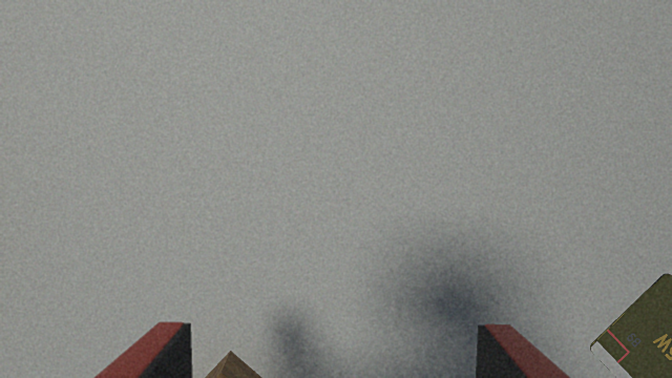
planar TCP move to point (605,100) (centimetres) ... right: 12.7, then up: 7.6
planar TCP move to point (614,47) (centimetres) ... right: 13.0, then up: 10.0
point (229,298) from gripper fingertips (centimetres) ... 9.8
